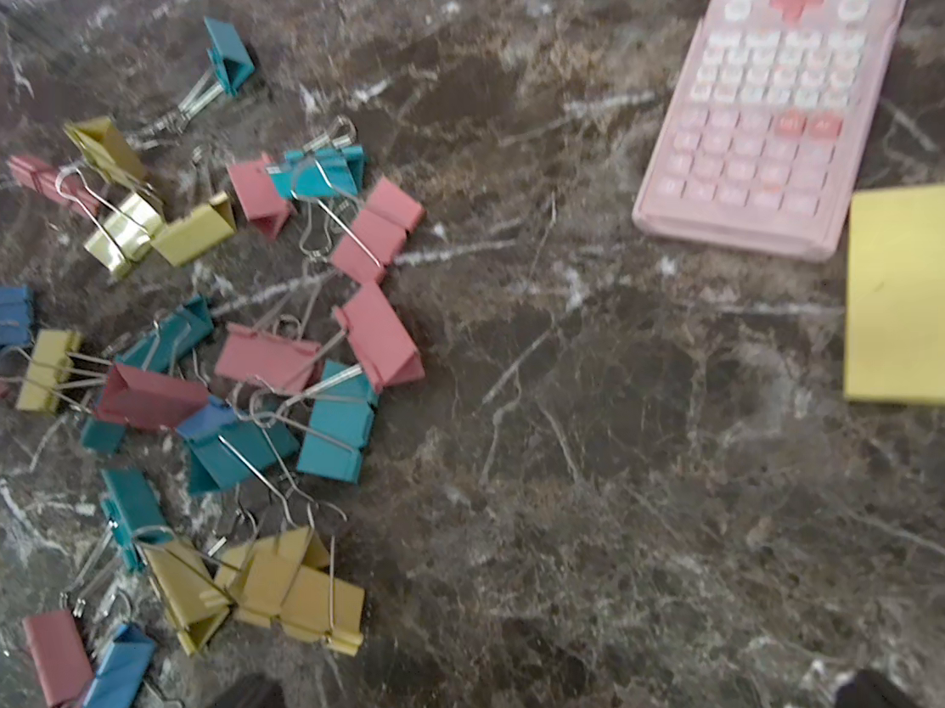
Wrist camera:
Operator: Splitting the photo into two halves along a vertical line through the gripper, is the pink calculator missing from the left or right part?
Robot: left
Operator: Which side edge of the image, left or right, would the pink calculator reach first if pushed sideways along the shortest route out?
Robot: right
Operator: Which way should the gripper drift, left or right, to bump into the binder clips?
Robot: left
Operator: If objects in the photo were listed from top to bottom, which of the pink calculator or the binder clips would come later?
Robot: the binder clips
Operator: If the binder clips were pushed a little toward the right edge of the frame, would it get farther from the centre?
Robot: no
